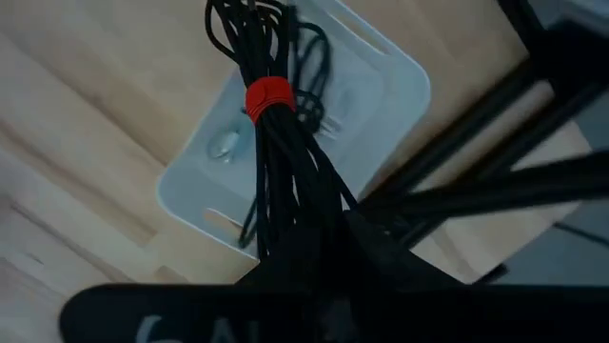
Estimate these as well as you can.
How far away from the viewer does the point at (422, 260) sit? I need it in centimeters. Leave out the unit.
7.0

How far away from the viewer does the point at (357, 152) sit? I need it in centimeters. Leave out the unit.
31.9

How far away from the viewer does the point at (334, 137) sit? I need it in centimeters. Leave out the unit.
31.2

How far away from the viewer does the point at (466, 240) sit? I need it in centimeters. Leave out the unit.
36.5

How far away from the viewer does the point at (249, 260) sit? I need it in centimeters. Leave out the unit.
34.8

